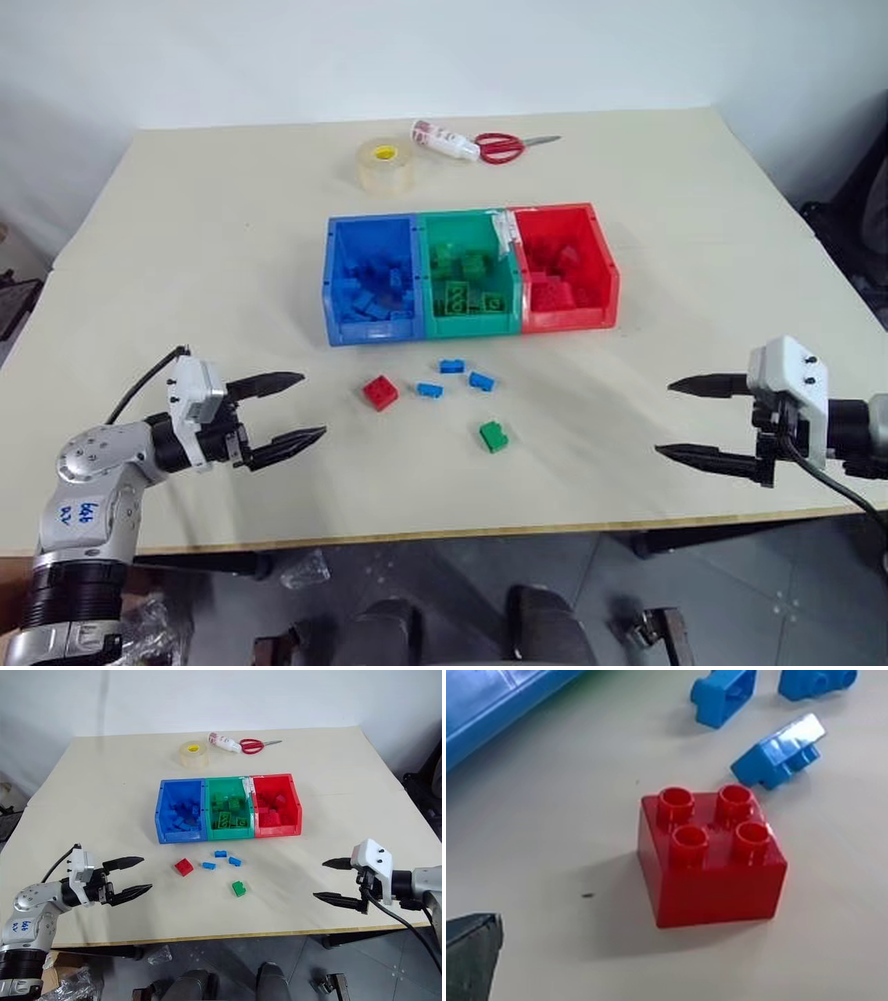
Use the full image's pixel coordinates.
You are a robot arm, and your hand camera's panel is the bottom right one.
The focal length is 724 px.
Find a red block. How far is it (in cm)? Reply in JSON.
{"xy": [711, 850], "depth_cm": 17.9}
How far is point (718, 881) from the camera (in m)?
0.177
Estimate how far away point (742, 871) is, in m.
0.176
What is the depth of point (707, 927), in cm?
18.4
